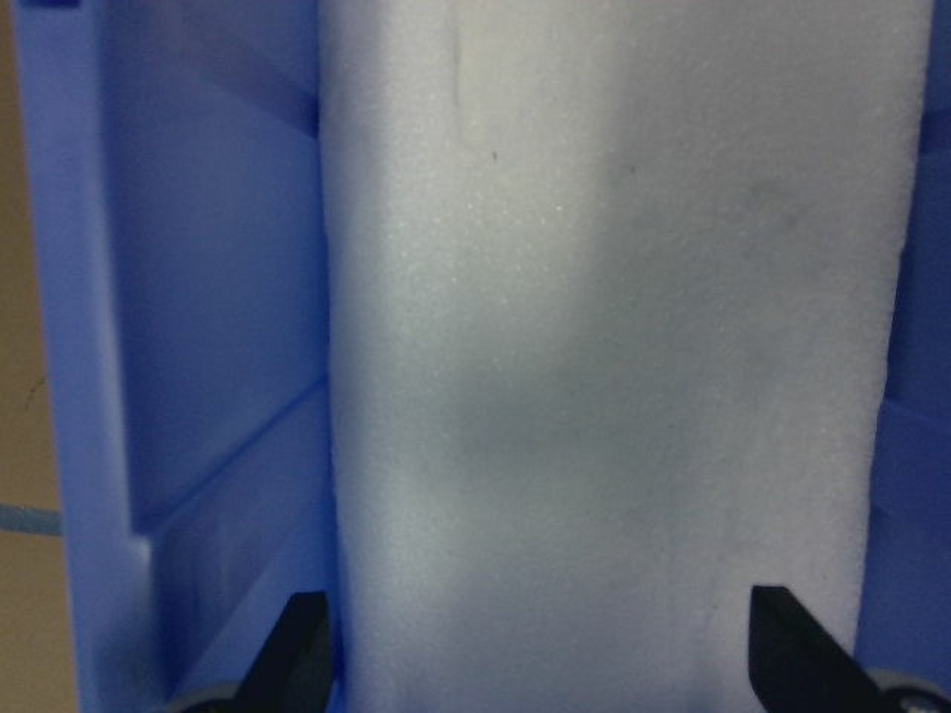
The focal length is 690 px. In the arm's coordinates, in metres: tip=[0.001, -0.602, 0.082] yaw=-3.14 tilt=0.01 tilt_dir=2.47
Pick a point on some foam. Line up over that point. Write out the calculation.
Foam: pixel (615, 219)
Where the gripper would land: (519, 521)
Offset right in the picture: about 0.030 m
Offset up in the picture: about 0.093 m
Picture right, in the arm's axes = (cos(yaw), sin(yaw)) = (cos(-3.14), sin(-3.14)) = (-1.000, -0.002)
Picture up, in the arm's axes = (-sin(yaw), cos(yaw)) = (0.002, -1.000)
Move = offset right * picture right + offset up * picture up = 0.030 * (-1.000, -0.002) + 0.093 * (0.002, -1.000) = (-0.030, -0.093) m
Goal = tip + move = (0.001, -0.602) + (-0.030, -0.093) = (-0.029, -0.695) m
Distance to move = sqrt((-0.030)^2 + (-0.093)^2) = 0.098 m
Lined up to begin with (within 0.02 m)? 0.098 >= 0.02, so no
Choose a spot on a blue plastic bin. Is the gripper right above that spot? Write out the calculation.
Blue plastic bin: pixel (173, 134)
Where the gripper would land: (519, 521)
Offset right in the picture: about -0.064 m
Offset up in the picture: about 0.102 m
Picture right, in the arm's axes = (cos(yaw), sin(yaw)) = (cos(-3.14), sin(-3.14)) = (-1.000, -0.002)
Picture up, in the arm's axes = (-sin(yaw), cos(yaw)) = (0.002, -1.000)
Move = offset right * picture right + offset up * picture up = -0.064 * (-1.000, -0.002) + 0.102 * (0.002, -1.000) = (0.064, -0.102) m
Goal = tip + move = (0.001, -0.602) + (0.064, -0.102) = (0.065, -0.704) m
Distance to move = sqrt(0.064^2 + (-0.102)^2) = 0.120 m
Lined up (within 0.02 m)? 0.120 >= 0.02, so no
